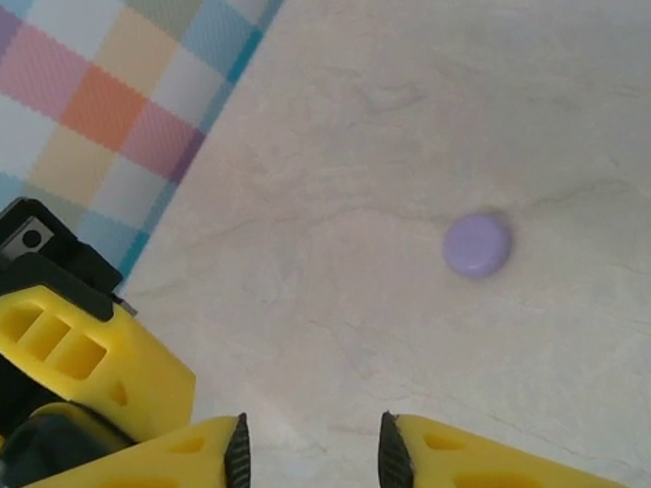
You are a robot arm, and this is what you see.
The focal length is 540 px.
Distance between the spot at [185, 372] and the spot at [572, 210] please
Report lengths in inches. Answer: Roughly 12.8 in.
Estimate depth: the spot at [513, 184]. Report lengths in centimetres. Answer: I'd estimate 42.1 cm.
